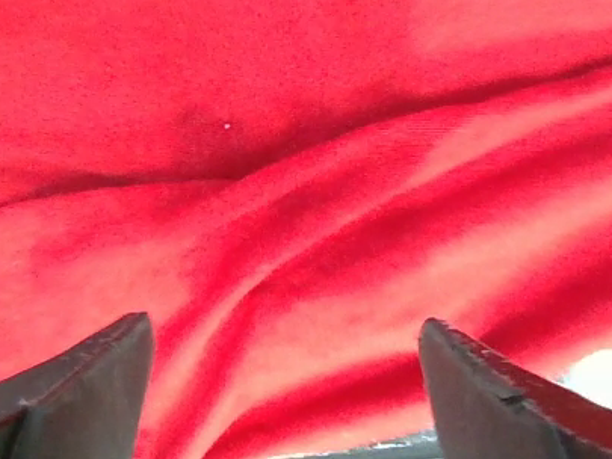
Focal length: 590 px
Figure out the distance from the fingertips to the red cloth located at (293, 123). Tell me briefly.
The red cloth located at (293, 123) is 6.0 cm away.
